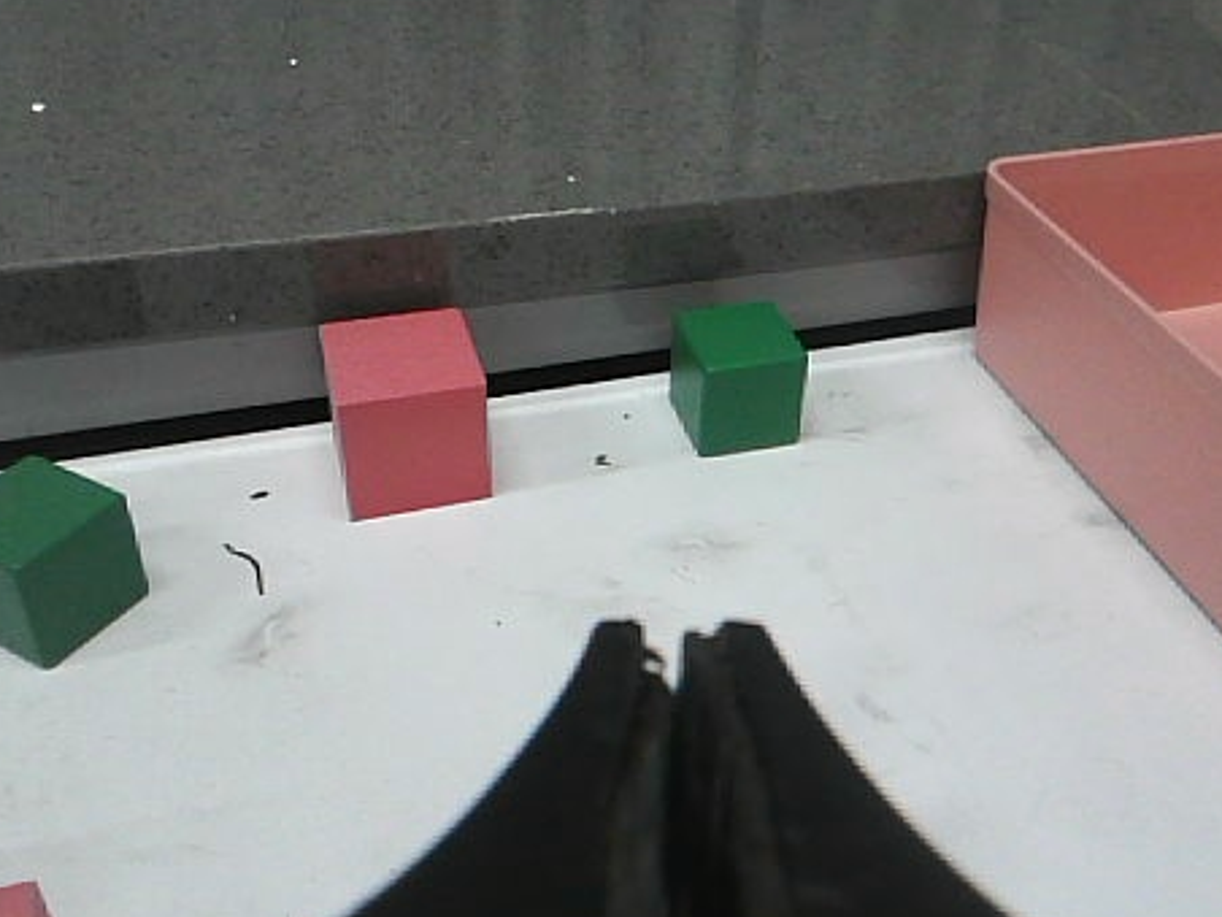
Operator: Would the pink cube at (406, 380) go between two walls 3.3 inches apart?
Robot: Yep
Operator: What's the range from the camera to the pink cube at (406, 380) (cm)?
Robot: Roughly 53.2 centimeters from the viewpoint.
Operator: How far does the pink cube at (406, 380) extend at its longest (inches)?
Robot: I'd put the pink cube at (406, 380) at 3.3 inches.
